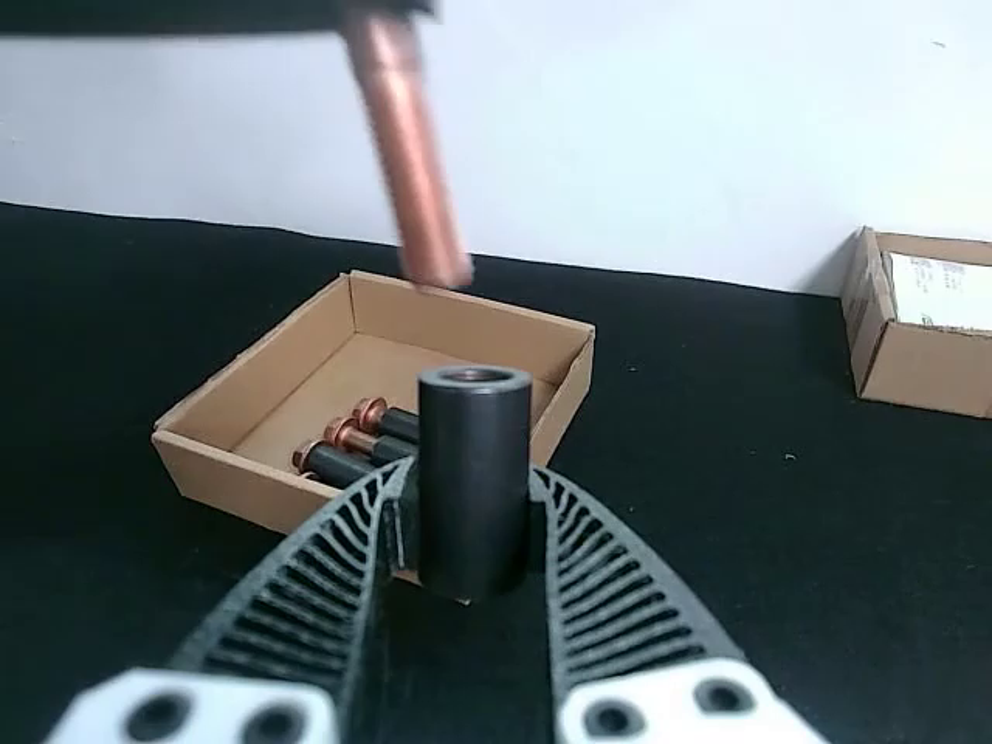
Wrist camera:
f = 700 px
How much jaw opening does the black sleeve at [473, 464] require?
1.9 centimetres or so.
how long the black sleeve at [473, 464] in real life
I'd guess 4.2 centimetres.
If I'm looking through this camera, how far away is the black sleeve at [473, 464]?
11.7 centimetres from the camera.
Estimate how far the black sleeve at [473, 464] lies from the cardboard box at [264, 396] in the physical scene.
Close to 28.0 centimetres.
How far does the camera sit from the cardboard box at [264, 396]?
Looks like 36.9 centimetres.
